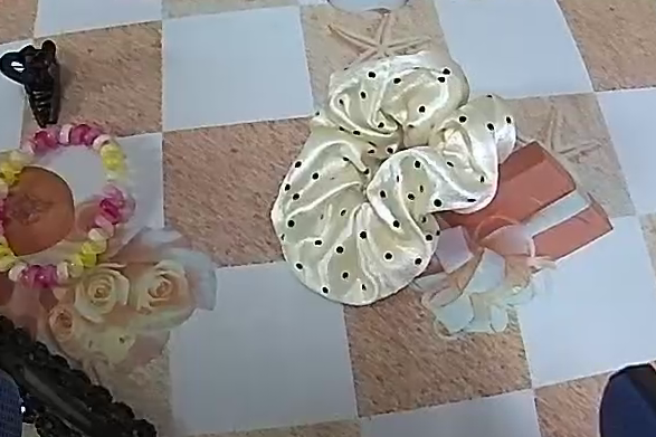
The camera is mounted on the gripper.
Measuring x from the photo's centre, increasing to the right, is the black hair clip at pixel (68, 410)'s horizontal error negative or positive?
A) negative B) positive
A)
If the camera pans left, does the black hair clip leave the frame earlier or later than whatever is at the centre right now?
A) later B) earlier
A)
